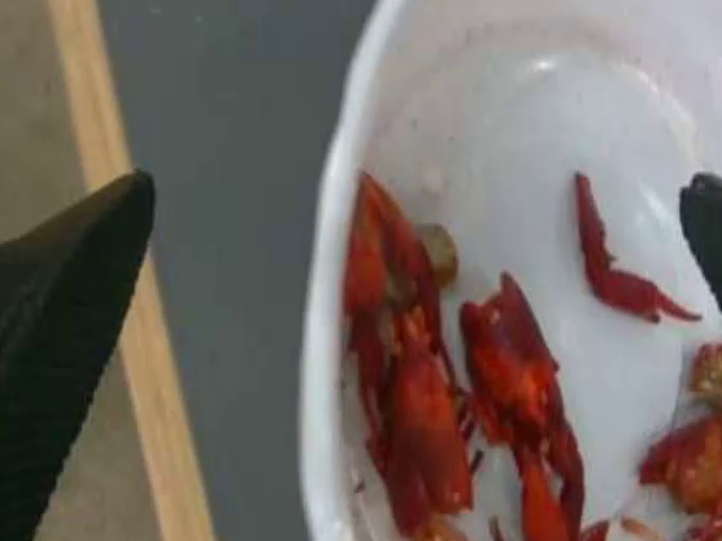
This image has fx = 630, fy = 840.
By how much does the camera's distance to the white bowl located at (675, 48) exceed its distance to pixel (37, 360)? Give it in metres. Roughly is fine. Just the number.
0.15
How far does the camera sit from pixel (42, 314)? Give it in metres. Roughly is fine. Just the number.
0.08
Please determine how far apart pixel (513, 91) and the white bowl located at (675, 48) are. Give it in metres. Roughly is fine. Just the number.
0.06
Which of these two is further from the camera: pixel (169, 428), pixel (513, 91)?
pixel (513, 91)
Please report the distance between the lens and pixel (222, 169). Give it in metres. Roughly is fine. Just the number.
0.22
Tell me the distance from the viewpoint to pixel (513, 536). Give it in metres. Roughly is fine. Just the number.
0.24
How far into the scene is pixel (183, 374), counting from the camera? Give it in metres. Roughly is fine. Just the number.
0.21
